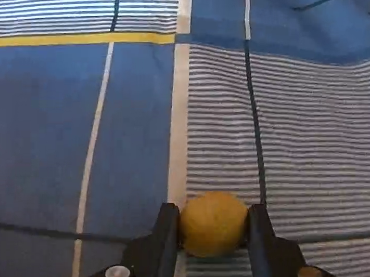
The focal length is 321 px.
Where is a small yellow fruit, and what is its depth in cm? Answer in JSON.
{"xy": [212, 223], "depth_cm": 10.8}
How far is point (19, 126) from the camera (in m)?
0.136
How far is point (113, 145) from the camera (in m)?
0.138
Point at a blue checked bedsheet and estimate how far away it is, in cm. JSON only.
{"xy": [32, 100], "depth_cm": 14.4}
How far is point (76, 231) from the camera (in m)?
0.116
